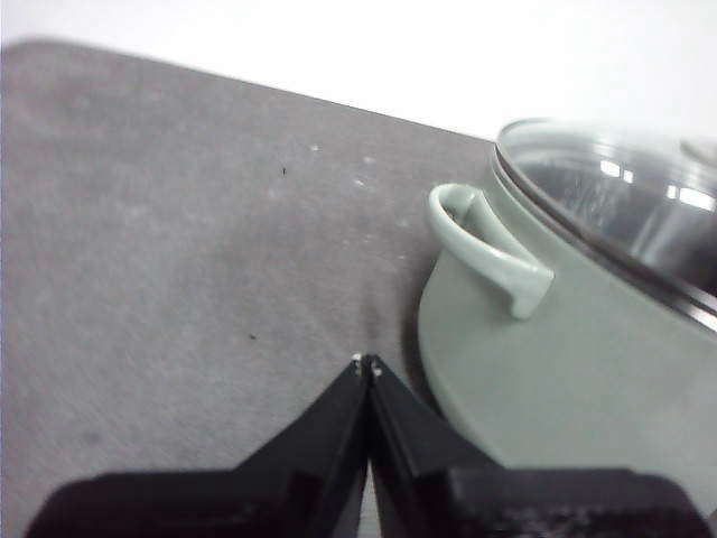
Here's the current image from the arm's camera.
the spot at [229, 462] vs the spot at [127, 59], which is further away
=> The spot at [127, 59] is farther.
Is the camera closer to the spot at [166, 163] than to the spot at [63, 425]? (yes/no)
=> no
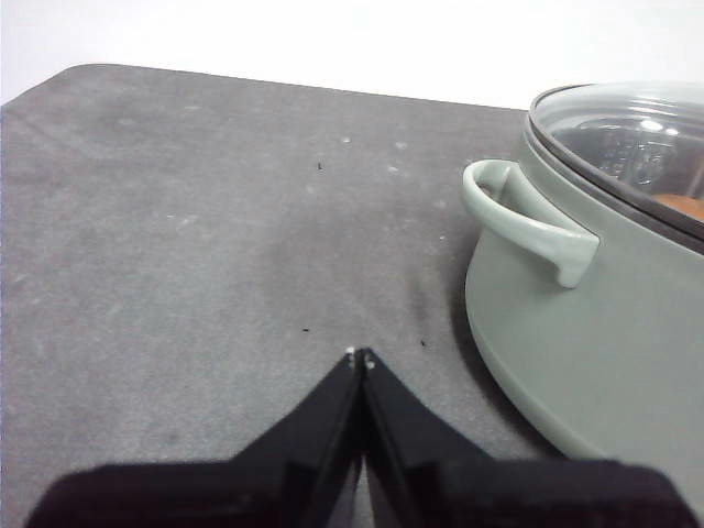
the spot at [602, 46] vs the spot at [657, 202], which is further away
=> The spot at [602, 46] is farther.
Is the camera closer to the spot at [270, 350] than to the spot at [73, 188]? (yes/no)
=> yes
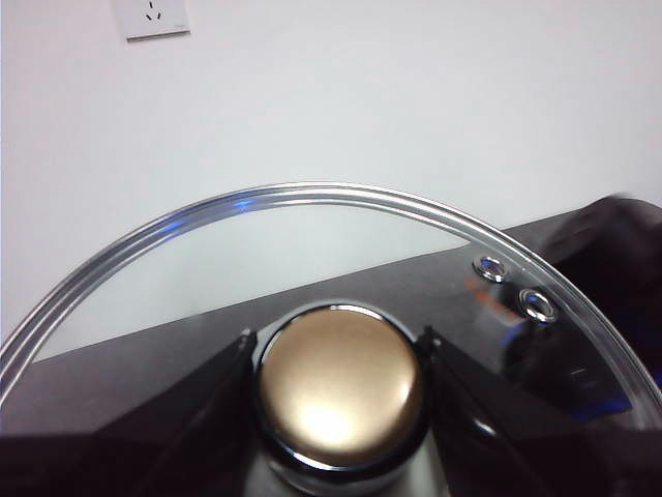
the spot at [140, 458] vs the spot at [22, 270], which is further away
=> The spot at [22, 270] is farther.
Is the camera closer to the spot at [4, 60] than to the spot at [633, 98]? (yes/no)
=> yes
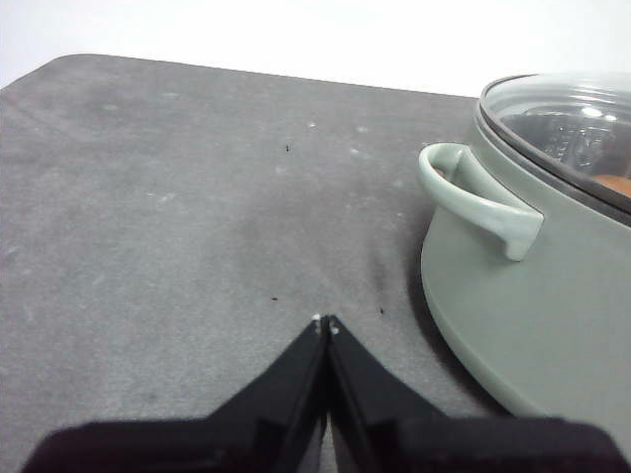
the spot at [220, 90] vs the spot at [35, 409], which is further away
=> The spot at [220, 90] is farther.
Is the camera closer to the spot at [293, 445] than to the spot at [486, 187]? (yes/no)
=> yes
